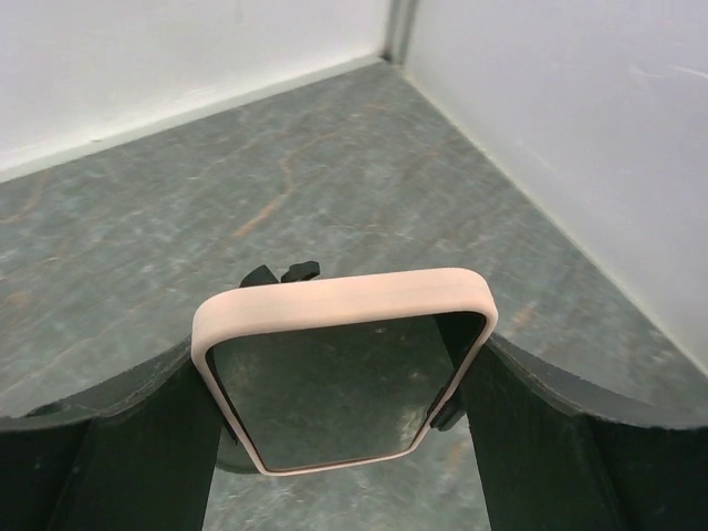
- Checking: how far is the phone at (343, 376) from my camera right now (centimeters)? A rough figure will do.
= 12
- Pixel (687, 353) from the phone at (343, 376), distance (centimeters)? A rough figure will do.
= 41
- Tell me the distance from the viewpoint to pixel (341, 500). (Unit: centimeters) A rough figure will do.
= 30
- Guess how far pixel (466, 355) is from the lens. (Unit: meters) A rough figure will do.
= 0.12
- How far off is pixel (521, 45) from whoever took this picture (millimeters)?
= 450
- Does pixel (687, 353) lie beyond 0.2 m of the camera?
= yes
